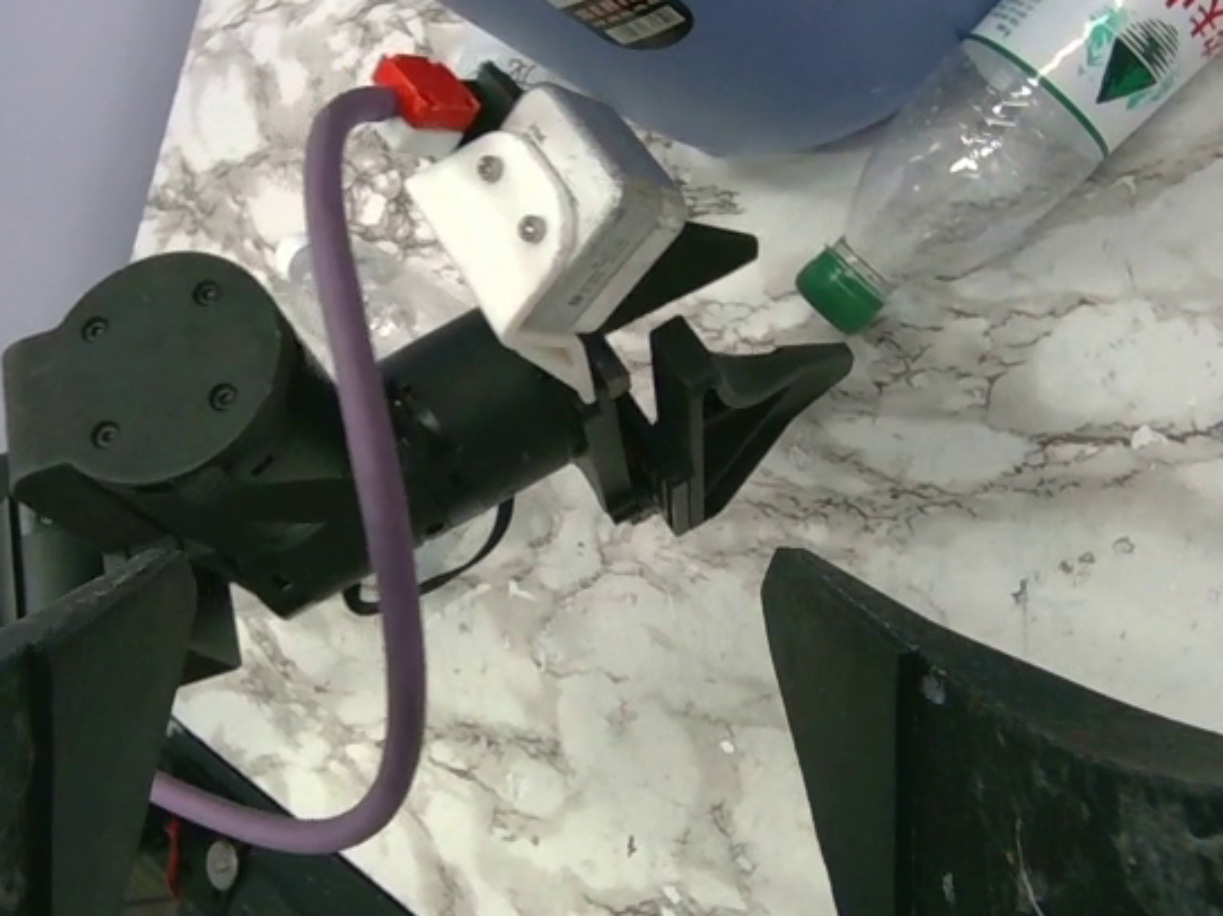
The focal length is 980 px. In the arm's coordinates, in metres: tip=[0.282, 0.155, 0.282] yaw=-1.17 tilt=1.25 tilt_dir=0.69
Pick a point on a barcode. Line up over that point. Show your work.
Barcode: pixel (666, 19)
Spot straight below the gripper: (980, 639)
Error right in the image ≈ -0.024 m
Error up in the image ≈ 0.179 m
Image right, in the arm's axes = (cos(yaw), sin(yaw)) = (cos(-1.17), sin(-1.17)) = (0.390, -0.921)
Image up, in the arm's axes = (-sin(yaw), cos(yaw)) = (0.921, 0.390)
Move = error right × image right + error up × image up = -0.024 × (0.390, -0.921) + 0.179 × (0.921, 0.390) = (0.155, 0.092) m
Target = tip + move = (0.282, 0.155) + (0.155, 0.092) = (0.437, 0.247) m
Length of the move = √(0.155² + 0.092²) = 0.180 m
Already lined up (within 0.02 m)? 0.180 ≥ 0.02, so no
